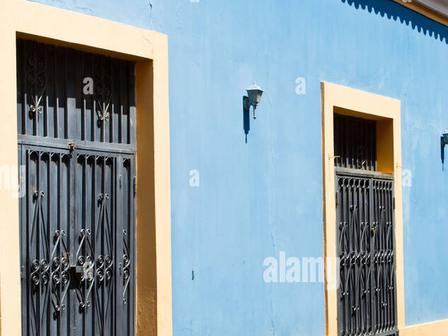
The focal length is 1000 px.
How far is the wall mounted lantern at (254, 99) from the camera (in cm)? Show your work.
Edges: (259, 86), (252, 117)
Physical size ~ 29.1 cm
Apparent size = sqrt((259 - 252)**2 + (117 - 86)**2) = 32 px
Depth = focal length * physical size / apparent size = 1000 * 29.1 / 32 = 909.4 cm
